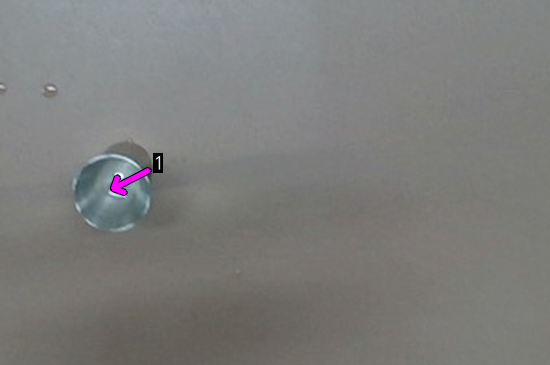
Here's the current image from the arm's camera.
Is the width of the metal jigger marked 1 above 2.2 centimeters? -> yes
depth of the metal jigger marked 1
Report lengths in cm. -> roughly 44 centimeters
